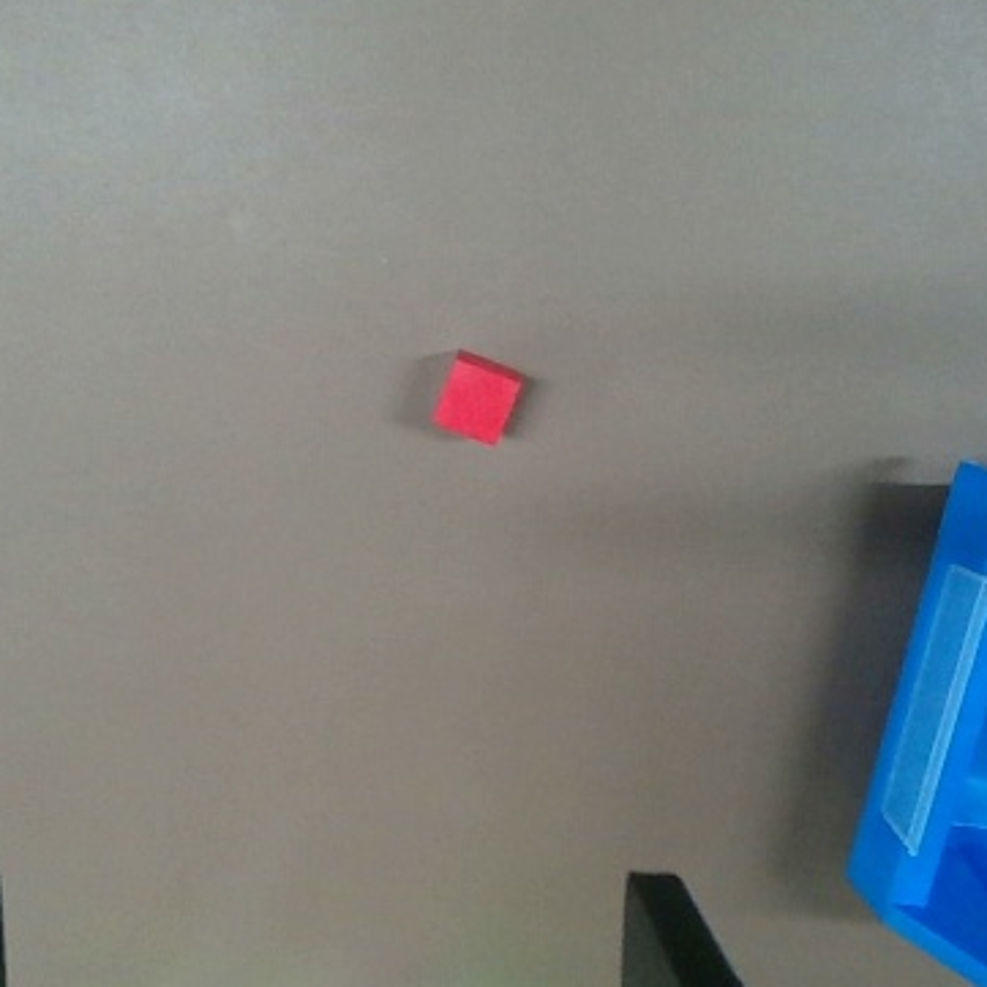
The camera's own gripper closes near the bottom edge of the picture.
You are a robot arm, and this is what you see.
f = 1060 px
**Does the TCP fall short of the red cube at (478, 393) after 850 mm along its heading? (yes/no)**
No

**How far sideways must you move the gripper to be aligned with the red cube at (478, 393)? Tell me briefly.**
I'd say 59 mm to the right.

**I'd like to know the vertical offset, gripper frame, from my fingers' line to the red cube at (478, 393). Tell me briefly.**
Nudge it 103 mm up.

